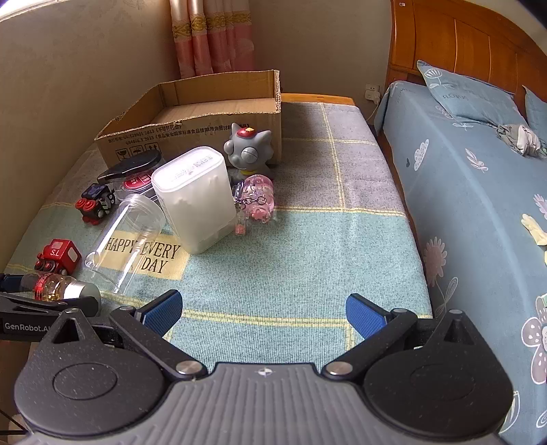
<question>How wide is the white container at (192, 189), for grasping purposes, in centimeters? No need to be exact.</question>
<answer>6 centimeters</answer>
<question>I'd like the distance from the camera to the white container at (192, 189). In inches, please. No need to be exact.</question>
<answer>8 inches</answer>
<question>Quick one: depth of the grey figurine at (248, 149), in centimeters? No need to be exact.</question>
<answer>26 centimeters</answer>
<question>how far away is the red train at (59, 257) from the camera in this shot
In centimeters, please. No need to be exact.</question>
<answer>22 centimeters</answer>
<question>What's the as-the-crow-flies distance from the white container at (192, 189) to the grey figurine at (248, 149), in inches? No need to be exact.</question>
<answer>3 inches</answer>
